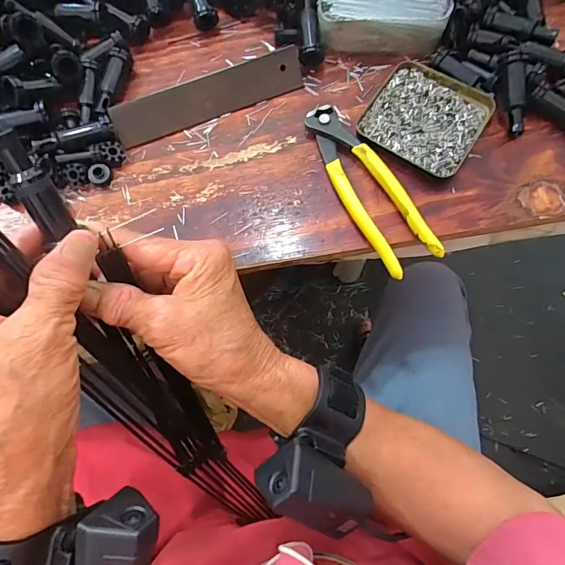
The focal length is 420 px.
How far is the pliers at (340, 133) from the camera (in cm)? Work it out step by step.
Edge pixels: (332, 106), (432, 254)
Actual size across the view ≈ 14.9 cm
Size in the image = √((432 - 332)² + (254 - 106)²) = 179 px
Depth = focal length · actual size / size in the image = 420 · 14.9 / 179 = 35.0 cm
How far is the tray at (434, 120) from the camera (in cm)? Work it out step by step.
Edge pixels: (378, 91), (475, 143)
Actual size across the view ≈ 9.7 cm
Size in the image = √((475 - 378)² + (143 - 91)²) = 110 px
Depth = focal length · actual size / size in the image = 420 · 9.7 / 110 = 37.0 cm
